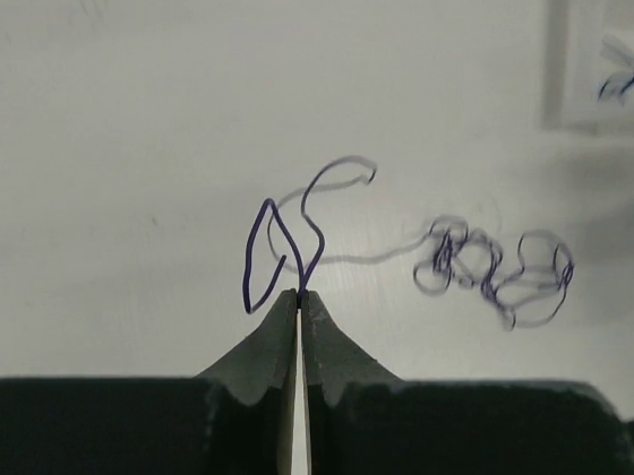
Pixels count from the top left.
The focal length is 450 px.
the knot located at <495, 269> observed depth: 0.43 m.
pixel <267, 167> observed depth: 0.41 m.
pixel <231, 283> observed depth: 0.40 m.
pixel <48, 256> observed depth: 0.38 m.
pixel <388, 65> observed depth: 0.42 m.
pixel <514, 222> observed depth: 0.43 m.
